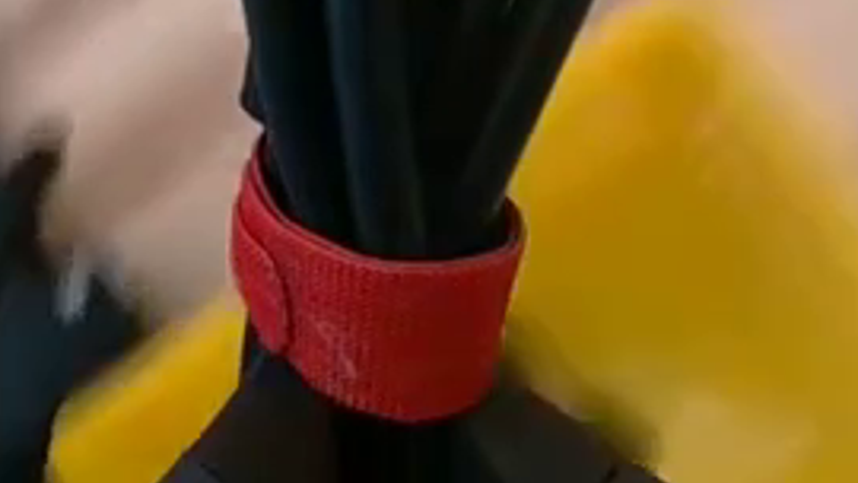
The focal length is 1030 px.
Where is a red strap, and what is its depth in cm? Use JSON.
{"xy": [370, 300], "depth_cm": 8.5}
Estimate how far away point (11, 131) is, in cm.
30.6
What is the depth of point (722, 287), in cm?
22.9
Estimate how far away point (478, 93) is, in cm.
8.8
